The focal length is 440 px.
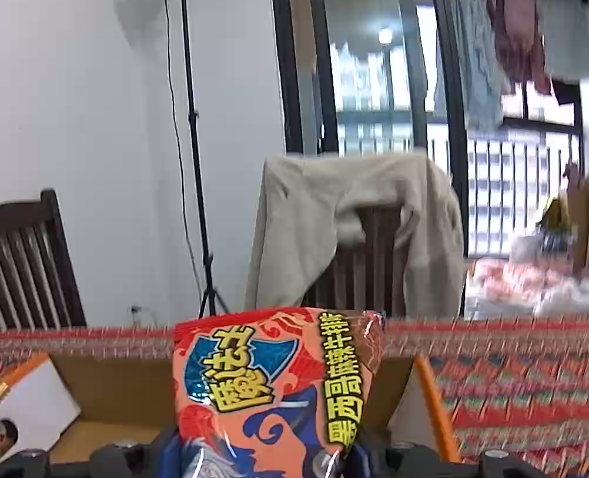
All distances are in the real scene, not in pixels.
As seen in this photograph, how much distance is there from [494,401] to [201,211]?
1.44m

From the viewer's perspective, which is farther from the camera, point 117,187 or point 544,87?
point 544,87

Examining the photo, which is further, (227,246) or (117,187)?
(227,246)

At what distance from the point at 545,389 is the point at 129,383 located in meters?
0.39

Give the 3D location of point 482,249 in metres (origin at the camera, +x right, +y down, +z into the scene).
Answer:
(1.595, 0.040, 3.494)

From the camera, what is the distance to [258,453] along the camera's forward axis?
9.8 cm

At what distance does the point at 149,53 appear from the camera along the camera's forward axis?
1700 millimetres

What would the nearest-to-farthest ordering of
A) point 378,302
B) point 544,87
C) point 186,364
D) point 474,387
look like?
point 186,364, point 474,387, point 378,302, point 544,87

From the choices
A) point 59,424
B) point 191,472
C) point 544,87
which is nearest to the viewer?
point 191,472

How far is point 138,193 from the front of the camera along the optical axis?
1659 mm

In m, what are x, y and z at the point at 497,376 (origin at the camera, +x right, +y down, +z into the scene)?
(0.205, 0.128, 0.388)

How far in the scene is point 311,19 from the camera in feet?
5.91

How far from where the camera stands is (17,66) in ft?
3.07

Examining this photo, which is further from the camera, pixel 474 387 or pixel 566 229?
pixel 566 229

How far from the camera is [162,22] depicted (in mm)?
1675

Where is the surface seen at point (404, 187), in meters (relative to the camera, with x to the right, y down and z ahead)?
(0.261, -0.130, 1.026)

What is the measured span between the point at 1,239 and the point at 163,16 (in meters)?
1.28

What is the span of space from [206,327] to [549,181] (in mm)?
4016

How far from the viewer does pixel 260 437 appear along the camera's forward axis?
10.1 cm

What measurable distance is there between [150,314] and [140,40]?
1.19 metres

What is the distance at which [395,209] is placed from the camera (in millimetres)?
1053

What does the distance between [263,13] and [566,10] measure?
2054mm

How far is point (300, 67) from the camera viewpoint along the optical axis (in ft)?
6.11
